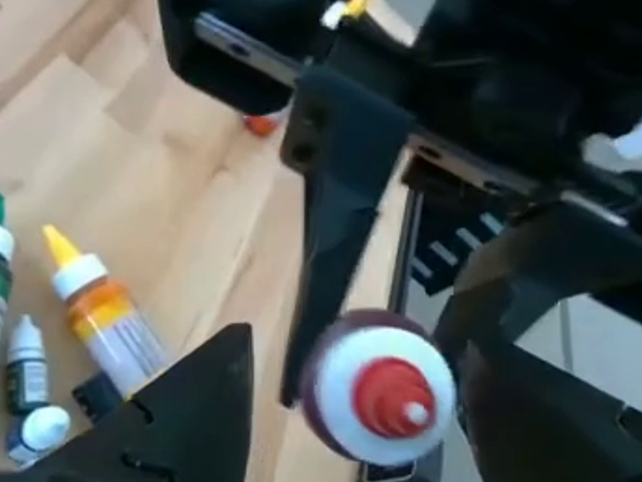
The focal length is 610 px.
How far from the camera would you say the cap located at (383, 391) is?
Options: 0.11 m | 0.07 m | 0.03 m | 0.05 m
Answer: 0.11 m
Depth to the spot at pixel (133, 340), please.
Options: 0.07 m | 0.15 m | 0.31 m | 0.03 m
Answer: 0.31 m
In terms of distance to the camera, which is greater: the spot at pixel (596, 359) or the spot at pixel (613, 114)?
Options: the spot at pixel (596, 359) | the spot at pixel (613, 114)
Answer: the spot at pixel (596, 359)
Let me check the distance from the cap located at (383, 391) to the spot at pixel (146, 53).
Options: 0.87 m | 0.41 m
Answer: 0.41 m
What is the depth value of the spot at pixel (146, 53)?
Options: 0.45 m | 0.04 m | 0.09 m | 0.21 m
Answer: 0.45 m
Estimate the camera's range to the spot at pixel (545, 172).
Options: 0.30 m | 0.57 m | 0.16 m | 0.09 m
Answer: 0.16 m
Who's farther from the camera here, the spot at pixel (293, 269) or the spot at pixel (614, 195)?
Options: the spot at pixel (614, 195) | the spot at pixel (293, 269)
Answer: the spot at pixel (293, 269)
